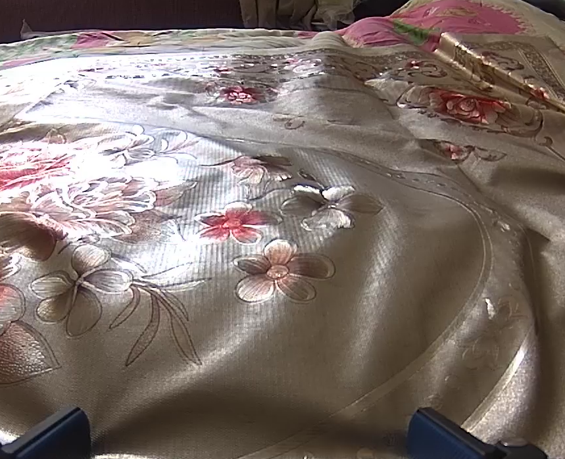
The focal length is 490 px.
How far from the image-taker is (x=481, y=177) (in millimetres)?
324

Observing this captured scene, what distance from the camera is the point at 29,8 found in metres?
1.551

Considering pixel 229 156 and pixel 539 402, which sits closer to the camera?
pixel 539 402

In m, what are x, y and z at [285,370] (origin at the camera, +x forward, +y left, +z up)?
(0.148, -0.001, -0.044)

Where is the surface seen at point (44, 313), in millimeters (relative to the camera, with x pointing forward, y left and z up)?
(161, 87, -28)

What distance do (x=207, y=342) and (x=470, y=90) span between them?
0.478 meters

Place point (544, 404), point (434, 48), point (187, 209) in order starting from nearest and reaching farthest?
point (544, 404) < point (187, 209) < point (434, 48)

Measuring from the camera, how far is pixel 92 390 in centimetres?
13.8

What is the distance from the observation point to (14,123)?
0.363 metres

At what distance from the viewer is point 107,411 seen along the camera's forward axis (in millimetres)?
132

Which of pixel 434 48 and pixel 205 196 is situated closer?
pixel 205 196

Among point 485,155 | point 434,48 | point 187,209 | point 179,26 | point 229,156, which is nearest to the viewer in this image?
point 187,209

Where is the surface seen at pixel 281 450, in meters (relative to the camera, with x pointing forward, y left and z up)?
(0.126, 0.000, -0.061)

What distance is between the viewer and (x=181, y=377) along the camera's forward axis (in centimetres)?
14.5

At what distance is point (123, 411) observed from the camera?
0.133 metres

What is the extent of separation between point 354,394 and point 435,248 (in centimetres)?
8.9

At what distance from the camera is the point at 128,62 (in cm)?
61.6

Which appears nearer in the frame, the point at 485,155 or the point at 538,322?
the point at 538,322

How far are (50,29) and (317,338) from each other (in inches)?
73.01

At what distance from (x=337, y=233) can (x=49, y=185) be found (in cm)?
16.2

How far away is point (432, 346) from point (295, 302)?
0.170ft

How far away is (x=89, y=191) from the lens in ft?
0.818

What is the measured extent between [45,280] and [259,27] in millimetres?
1763
